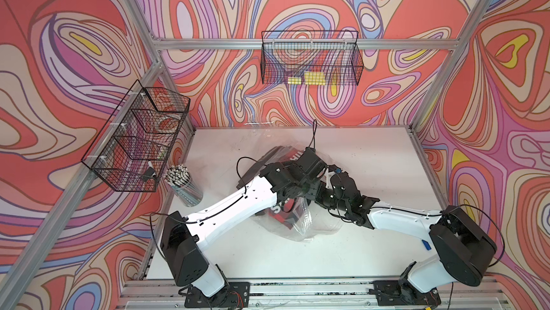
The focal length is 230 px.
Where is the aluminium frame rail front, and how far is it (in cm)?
(290, 305), 73.9 cm
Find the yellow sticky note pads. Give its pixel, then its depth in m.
(310, 79), 0.847 m
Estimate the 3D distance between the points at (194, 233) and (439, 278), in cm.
55.1
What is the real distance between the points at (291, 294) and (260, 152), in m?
0.57
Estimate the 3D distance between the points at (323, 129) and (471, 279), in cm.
91.1
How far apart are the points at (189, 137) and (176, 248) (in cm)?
90.0
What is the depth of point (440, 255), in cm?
46.3
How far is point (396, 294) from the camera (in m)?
0.74
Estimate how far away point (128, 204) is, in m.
0.81
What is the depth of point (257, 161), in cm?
101.7
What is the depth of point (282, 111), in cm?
120.2
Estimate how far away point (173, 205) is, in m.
0.95
